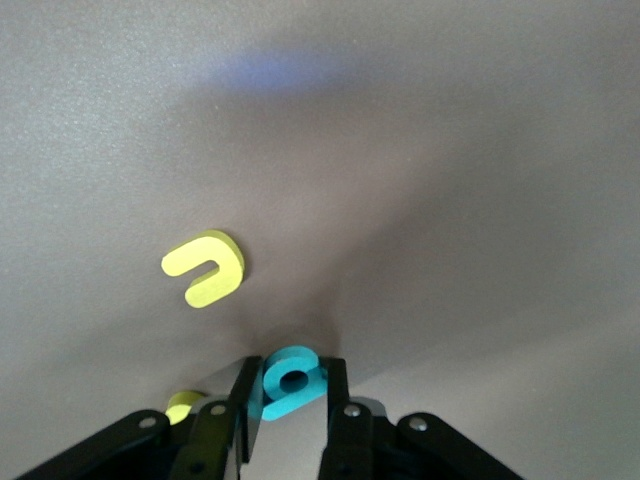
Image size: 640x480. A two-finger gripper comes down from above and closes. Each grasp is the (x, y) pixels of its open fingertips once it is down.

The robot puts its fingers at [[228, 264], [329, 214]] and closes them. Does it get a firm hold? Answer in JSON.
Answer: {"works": false, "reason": "finger_hits_object"}

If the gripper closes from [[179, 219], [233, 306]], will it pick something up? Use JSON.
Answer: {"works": true}

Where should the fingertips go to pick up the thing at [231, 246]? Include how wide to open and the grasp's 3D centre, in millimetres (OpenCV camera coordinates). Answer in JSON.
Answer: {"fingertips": [[155, 295], [263, 230]], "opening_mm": 47, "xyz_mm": [-41, 8, 140]}

